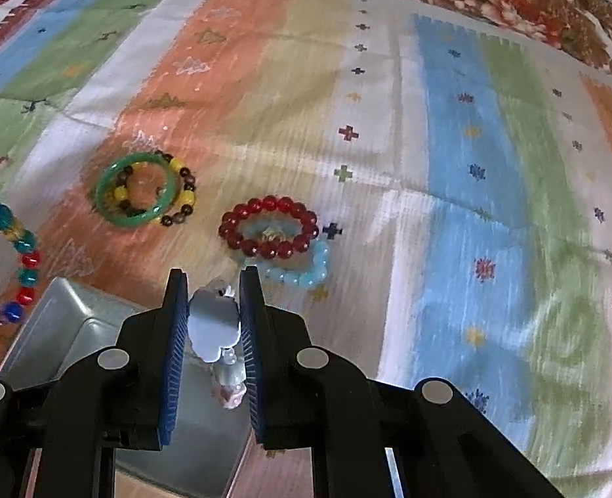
Comparing how far the spot at (x=219, y=244) and the small metal tray located at (x=63, y=334) are from the camera, the nearer is the small metal tray located at (x=63, y=334).
The image puts the spot at (x=327, y=311) at a depth of 11.5 in.
Looking through the camera, the spot at (x=273, y=180) is about 13.6 in away.
Seen from the camera, the spot at (x=340, y=196) lies at a depth of 13.6 in.
In this photo, of the spot at (x=423, y=427) and the spot at (x=502, y=332), the more distant one is the spot at (x=502, y=332).
From the viewpoint of this photo, the spot at (x=286, y=414) is 2.9 in away.
As the crow flies, the small metal tray located at (x=63, y=334) to the spot at (x=286, y=414) is 8.4 in.
The real-world distance between the spot at (x=423, y=427) and the spot at (x=219, y=244) is approximately 10.3 in.
